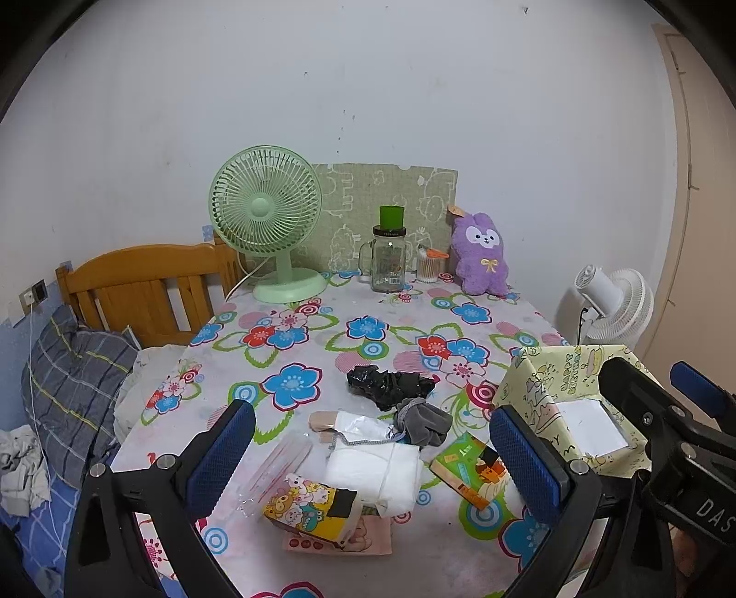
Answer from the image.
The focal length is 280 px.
From where this photo was taken, how far away is pixel (433, 543)?
(A) 185 millimetres
(B) 389 millimetres
(C) 816 millimetres
(D) 1714 millimetres
Answer:
A
between pixel (366, 94) and pixel (147, 430) which is further from camera
(A) pixel (147, 430)
(B) pixel (366, 94)
Answer:
B
Which has more distance from the camera: pixel (324, 124) or pixel (137, 308)?
(A) pixel (324, 124)
(B) pixel (137, 308)
Answer:
B
Find the real distance, not the image one, between pixel (479, 145) and pixel (137, 308).
(A) 1147 millimetres
(B) 1921 millimetres
Answer:
A
Say the depth of pixel (332, 269).
(A) 518 millimetres
(B) 745 millimetres
Answer:
B
Pixel (479, 145) — depth?
(A) 851 millimetres
(B) 588 millimetres
Answer:
B
